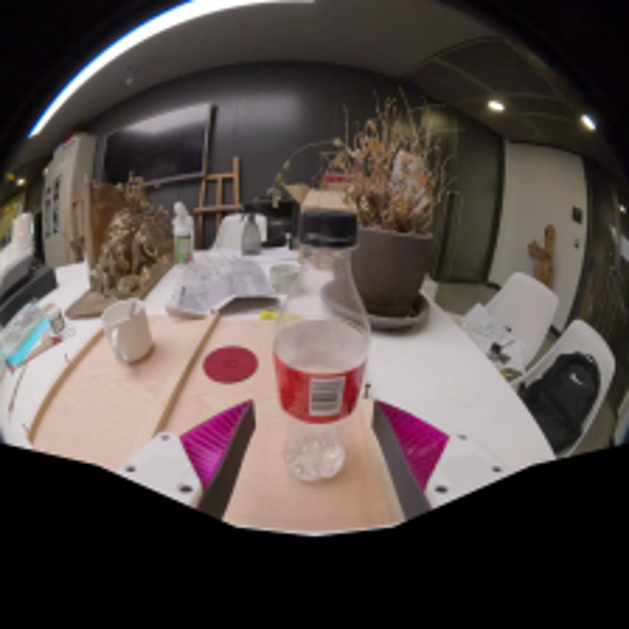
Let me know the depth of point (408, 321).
approximately 463 millimeters

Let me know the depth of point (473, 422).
approximately 275 millimeters

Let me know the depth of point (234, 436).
approximately 106 millimeters

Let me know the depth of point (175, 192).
approximately 2022 millimeters

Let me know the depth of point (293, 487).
approximately 204 millimeters

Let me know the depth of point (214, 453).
approximately 90 millimeters

